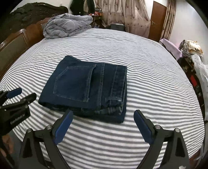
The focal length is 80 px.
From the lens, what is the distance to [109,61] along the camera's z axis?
0.42m

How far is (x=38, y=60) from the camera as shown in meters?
0.42

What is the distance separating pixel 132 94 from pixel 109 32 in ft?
3.41

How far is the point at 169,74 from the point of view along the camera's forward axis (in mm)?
409

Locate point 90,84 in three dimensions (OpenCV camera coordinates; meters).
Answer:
(-0.038, -0.011, 0.248)

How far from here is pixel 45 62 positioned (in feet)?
1.32

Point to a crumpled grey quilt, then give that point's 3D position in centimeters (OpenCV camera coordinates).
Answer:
(67, 24), at (-41.8, -75.5, 65.0)

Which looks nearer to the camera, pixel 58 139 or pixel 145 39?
pixel 58 139

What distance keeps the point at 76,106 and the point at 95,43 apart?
57.8 centimetres

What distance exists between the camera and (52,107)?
0.23 metres

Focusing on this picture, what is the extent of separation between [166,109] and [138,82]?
183mm

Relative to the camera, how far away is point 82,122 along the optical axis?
22.1cm

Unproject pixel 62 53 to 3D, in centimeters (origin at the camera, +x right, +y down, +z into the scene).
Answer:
(-28.3, -24.7, 47.0)

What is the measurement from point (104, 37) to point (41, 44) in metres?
0.83

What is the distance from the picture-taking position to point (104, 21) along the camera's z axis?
2411 millimetres

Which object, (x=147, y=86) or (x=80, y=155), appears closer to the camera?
(x=80, y=155)

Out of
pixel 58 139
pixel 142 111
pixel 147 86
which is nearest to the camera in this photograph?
pixel 58 139

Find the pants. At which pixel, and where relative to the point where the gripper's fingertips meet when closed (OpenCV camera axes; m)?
[88, 86], offset (-0.045, -0.044, 0.114)

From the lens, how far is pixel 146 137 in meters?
0.07
